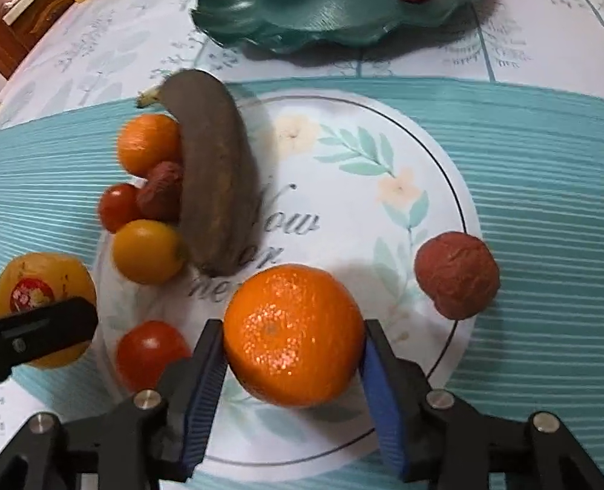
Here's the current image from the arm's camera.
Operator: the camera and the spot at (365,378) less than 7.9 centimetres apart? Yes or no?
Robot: No
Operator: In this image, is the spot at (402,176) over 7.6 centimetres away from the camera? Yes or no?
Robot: Yes
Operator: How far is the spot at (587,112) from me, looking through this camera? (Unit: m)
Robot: About 0.150 metres
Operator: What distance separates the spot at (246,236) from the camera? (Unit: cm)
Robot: About 16.3 centimetres
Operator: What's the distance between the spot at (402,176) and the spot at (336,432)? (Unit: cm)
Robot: About 11.4 centimetres
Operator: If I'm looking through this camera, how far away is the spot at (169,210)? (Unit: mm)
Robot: About 169 millimetres
